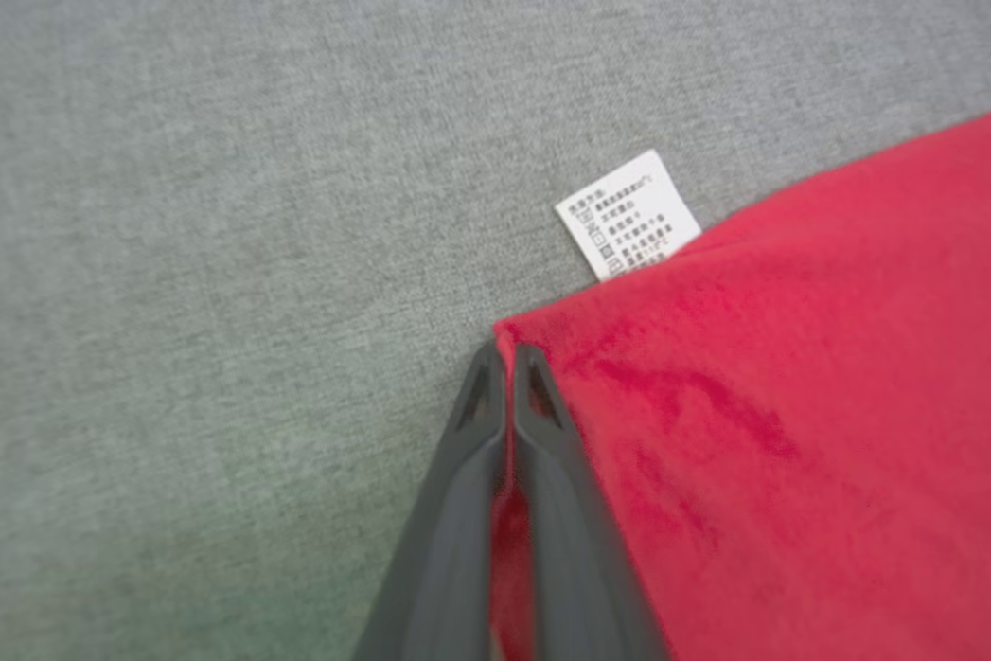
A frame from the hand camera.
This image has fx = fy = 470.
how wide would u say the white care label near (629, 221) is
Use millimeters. 25 mm
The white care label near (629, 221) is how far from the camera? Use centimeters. 10.0 cm
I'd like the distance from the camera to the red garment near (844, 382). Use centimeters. 10.0 cm
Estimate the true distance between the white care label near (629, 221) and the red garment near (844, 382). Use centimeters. 5.9 cm
